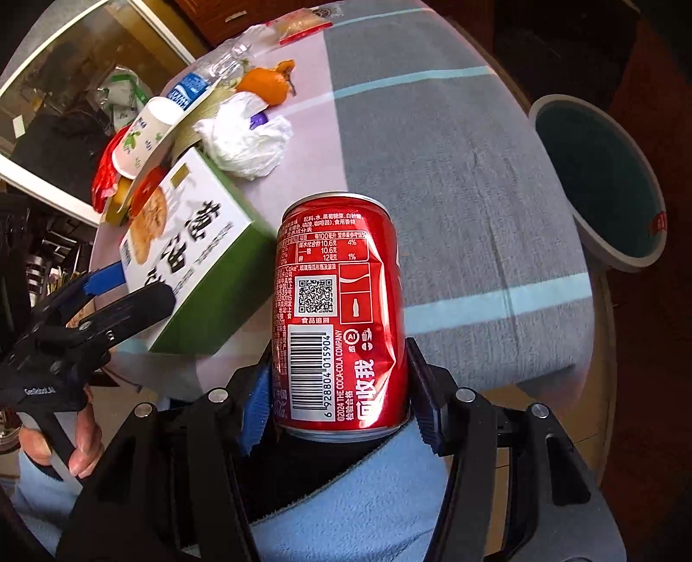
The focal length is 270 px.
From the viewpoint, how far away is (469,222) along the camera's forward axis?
0.143 metres

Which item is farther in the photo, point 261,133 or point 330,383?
point 261,133

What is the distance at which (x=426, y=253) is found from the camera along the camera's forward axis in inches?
5.76

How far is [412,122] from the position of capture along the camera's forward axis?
0.172 metres

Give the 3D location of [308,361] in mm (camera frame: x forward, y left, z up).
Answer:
(83, 11, -27)

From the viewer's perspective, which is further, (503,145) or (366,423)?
(503,145)

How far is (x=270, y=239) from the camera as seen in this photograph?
0.423ft

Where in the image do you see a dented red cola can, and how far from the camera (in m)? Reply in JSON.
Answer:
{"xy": [342, 302], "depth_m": 0.089}

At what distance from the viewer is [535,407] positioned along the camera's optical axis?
0.061 metres

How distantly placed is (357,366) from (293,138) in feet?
0.639

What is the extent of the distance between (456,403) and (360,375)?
3.2 cm

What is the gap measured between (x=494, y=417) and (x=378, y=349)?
0.044 m

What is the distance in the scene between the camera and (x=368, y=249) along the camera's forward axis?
96 mm

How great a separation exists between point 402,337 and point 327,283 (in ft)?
0.110

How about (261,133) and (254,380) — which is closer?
(254,380)

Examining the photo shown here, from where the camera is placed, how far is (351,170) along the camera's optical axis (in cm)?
17.4

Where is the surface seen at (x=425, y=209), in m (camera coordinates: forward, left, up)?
(0.153, -0.050, 0.042)

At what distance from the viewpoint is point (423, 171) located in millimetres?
159
